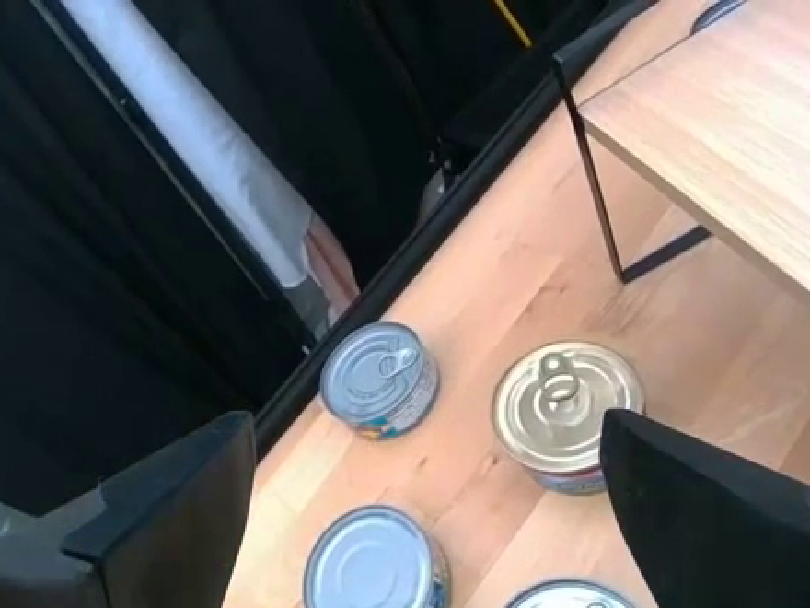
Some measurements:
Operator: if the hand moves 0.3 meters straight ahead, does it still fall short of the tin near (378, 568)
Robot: no
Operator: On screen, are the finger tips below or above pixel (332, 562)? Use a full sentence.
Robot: The finger tips appear above pixel (332, 562) in the 2D image.
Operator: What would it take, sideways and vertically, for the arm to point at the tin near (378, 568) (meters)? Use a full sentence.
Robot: Before approaching the tin near (378, 568), the arm must first move 0.002 meters to the left and 0.194 meters down.
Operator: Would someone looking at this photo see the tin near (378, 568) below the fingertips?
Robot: Yes.
